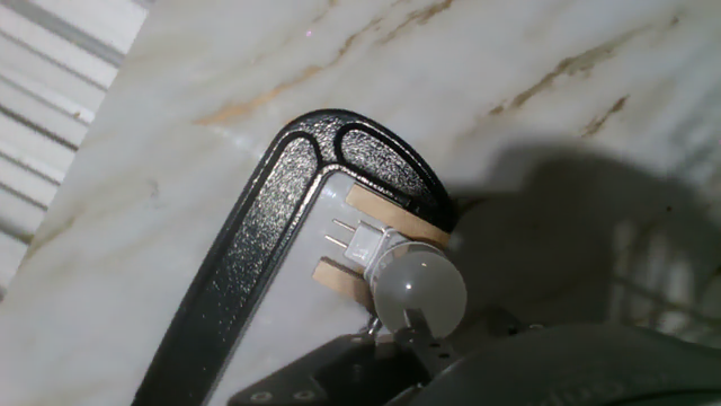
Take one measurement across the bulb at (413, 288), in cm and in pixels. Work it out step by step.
Real span ≈ 4.8 cm
Endpoints: (372, 284), (465, 293)
Span in the image = √((465 − 372)² + (293 − 284)²) = 93 px
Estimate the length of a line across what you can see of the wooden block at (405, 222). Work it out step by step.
Real span ≈ 7.5 cm
Endpoints: (349, 192), (446, 245)
Span in the image = √((446 − 349)² + (245 − 192)²) = 111 px
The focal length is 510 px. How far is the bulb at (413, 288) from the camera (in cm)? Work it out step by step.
Distance = focal length × real span / span in the image = 510 × 4.8 / 93 = 26.3 cm
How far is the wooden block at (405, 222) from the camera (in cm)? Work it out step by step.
Distance = focal length × real span / span in the image = 510 × 7.5 / 111 = 34.5 cm
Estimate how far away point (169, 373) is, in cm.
35.2
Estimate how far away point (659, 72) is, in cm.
37.1
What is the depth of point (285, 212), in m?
0.353
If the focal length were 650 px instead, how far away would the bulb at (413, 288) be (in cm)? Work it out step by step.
Distance = focal length × real span / span in the image = 650 × 4.8 / 93 = 33.5 cm
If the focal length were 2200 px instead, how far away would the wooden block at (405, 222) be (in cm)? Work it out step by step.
Distance = focal length × real span / span in the image = 2200 × 7.5 / 111 = 148.6 cm
